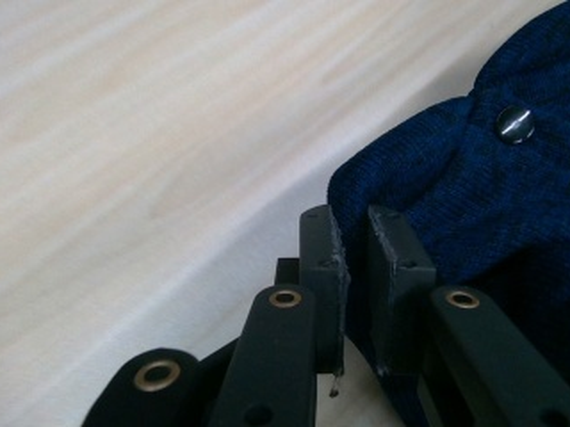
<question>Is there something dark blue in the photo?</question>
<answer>Yes, there's dark blue fabric.</answer>
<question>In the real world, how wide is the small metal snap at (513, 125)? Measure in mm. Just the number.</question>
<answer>12</answer>
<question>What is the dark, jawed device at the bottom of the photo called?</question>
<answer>Gripper</answer>
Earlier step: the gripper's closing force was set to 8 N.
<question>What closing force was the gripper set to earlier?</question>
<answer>The closing force was set to 8 N.</answer>
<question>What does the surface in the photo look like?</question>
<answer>It is a pale surface with a light wood-grain look.</answer>
